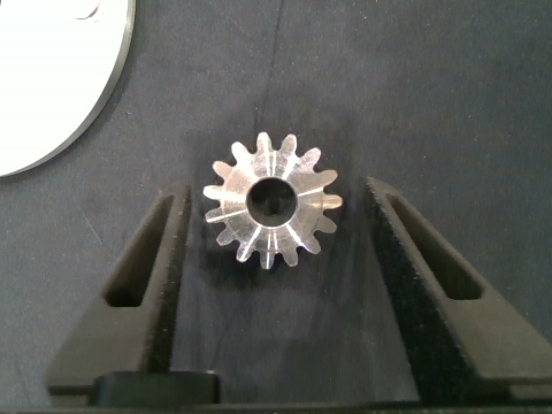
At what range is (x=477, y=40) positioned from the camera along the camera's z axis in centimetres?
12.9

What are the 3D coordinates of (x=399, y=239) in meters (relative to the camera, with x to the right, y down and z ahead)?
(0.030, 0.008, 0.095)

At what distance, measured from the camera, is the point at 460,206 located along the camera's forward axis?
13.8 cm

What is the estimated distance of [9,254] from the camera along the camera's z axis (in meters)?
0.143

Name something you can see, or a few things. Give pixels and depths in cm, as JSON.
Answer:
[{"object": "loose gear", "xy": [271, 216], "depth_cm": 12.3}]

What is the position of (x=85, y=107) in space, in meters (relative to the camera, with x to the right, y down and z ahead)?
(-0.067, -0.035, 0.126)

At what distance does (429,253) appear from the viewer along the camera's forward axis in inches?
3.82

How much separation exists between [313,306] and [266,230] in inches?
1.88

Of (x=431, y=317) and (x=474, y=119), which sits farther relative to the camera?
(x=474, y=119)

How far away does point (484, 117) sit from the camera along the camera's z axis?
0.436 ft

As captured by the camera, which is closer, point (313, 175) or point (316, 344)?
point (313, 175)

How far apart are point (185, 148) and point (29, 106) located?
58 millimetres

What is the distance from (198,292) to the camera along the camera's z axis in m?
0.145

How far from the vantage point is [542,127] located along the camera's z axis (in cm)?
13.3

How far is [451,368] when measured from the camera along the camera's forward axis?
0.074 metres

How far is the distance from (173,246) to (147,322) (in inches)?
0.93

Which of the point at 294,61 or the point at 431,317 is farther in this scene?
the point at 294,61

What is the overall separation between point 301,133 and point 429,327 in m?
0.077
